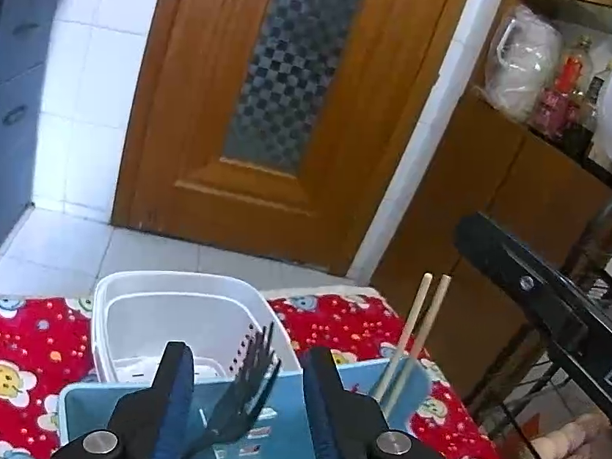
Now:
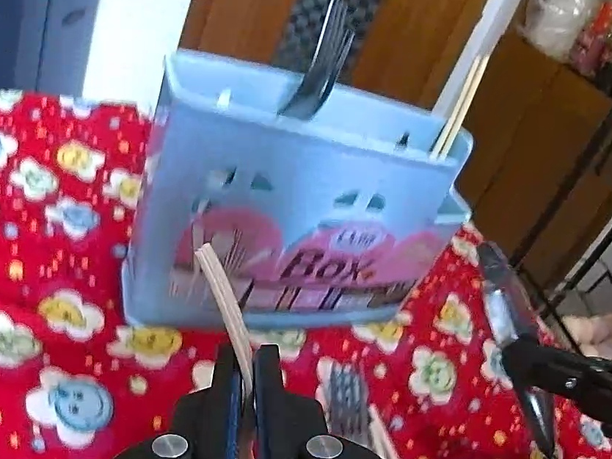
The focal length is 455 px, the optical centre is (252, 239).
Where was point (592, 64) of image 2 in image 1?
[557, 125]
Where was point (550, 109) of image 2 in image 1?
[515, 181]
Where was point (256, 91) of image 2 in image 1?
hidden
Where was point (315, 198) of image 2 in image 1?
out of view
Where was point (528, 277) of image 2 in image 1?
[494, 398]
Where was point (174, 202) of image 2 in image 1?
out of view
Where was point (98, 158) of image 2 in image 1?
[29, 380]
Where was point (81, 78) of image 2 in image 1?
[29, 180]
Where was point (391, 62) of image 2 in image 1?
[346, 135]
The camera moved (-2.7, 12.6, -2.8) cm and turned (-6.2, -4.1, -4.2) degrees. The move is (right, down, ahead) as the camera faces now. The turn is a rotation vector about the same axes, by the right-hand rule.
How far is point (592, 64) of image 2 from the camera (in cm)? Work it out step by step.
In image 1: (557, 125)
Lens distortion: too large to triangulate
Depth by eye ≈ 81.9 cm
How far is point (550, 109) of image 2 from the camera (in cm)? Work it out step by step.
In image 1: (515, 181)
Lens distortion: too large to triangulate
Depth by eye ≈ 88.5 cm
